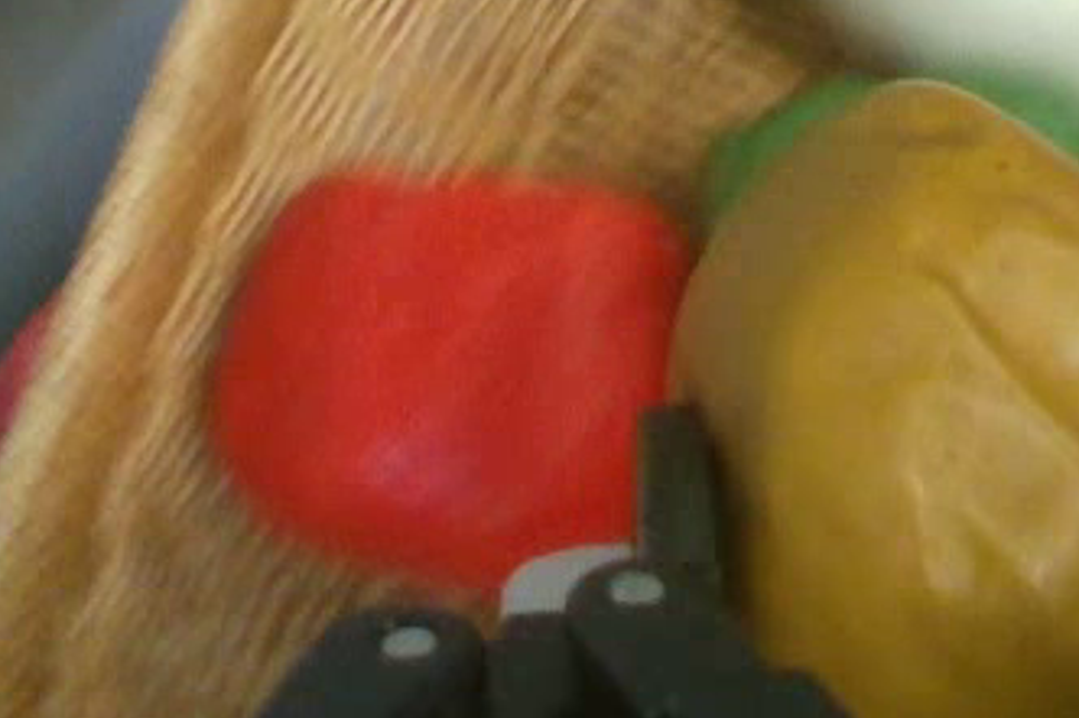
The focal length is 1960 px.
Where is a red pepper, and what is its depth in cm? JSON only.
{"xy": [440, 371], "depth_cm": 29.1}
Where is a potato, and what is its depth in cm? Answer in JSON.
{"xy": [960, 469], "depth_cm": 16.0}
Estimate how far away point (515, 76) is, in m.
0.37
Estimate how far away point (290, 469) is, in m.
0.30
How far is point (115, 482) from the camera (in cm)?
31.4
